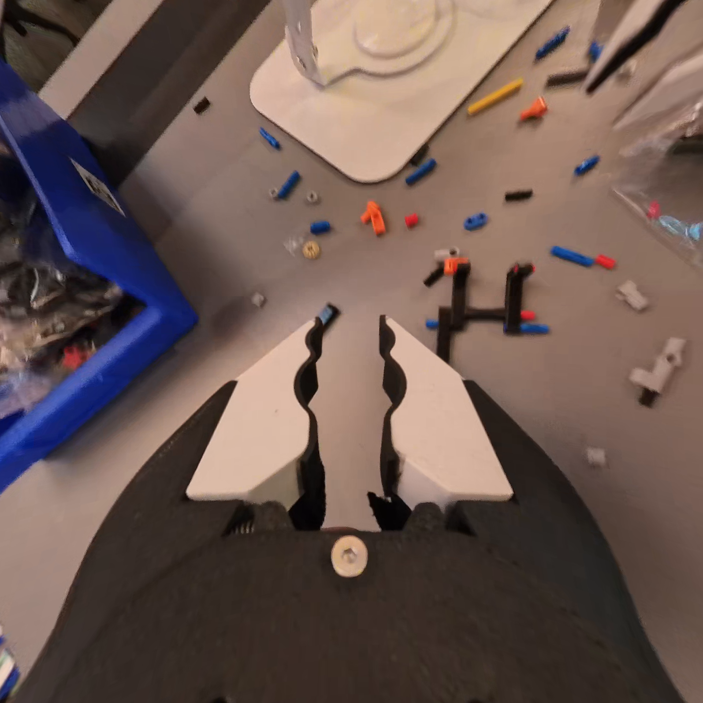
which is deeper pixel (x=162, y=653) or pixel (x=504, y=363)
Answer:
pixel (x=504, y=363)
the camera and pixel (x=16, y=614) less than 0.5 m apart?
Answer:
yep
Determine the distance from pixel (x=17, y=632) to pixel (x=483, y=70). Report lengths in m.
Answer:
0.552 m
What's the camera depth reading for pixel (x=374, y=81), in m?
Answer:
0.234 m
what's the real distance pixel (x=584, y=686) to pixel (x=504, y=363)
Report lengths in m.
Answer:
0.168 m
